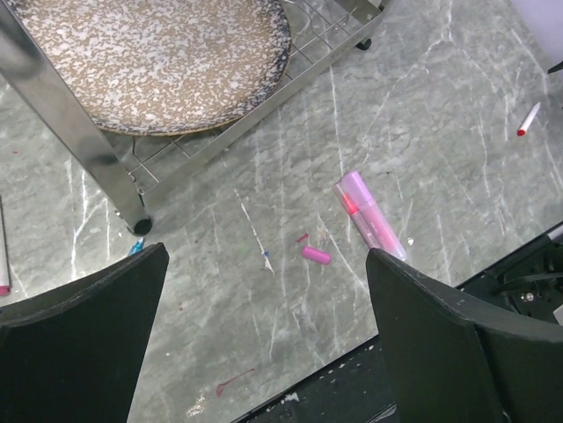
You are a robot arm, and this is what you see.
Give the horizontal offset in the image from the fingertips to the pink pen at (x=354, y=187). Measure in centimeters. 8.9 centimeters right
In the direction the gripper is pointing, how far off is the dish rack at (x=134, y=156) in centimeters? Roughly 18.5 centimeters
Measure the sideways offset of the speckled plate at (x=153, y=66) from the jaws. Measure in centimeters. 12.4 centimeters left
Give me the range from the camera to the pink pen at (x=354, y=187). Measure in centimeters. Roughly 39.7 centimeters
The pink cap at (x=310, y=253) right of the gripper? Yep
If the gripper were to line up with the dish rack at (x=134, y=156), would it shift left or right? Left
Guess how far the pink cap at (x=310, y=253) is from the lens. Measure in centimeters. Roughly 37.2 centimeters
